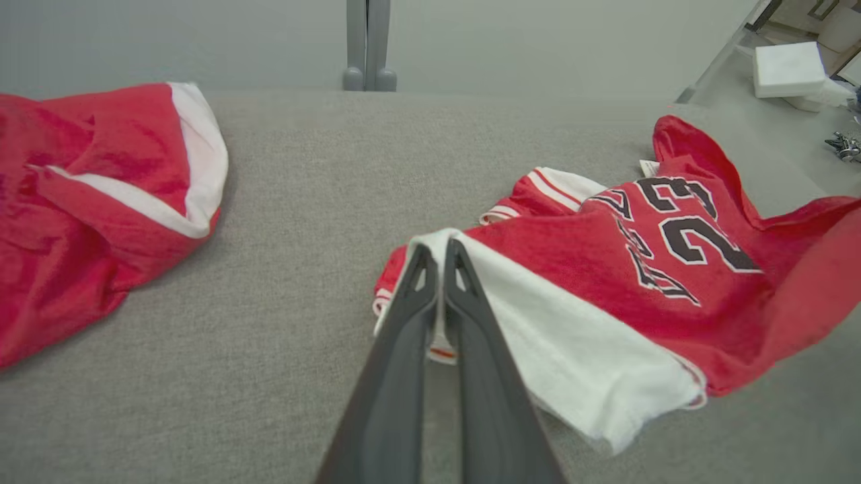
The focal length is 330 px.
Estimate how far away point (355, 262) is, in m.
0.212
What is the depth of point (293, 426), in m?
0.155
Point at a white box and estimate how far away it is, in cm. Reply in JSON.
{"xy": [788, 64], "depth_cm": 161.1}
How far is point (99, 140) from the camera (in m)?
0.183
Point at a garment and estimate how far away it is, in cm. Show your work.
Pixel: (659, 291)
Endpoints: (615, 187), (732, 390)
Size in pixels = sqrt((732 - 615)**2 + (390 - 187)**2) = 234 px
Real size ~ 14.8 cm
Depth = focal length * real size / size in pixels = 330 * 14.8 / 234 = 20.9 cm
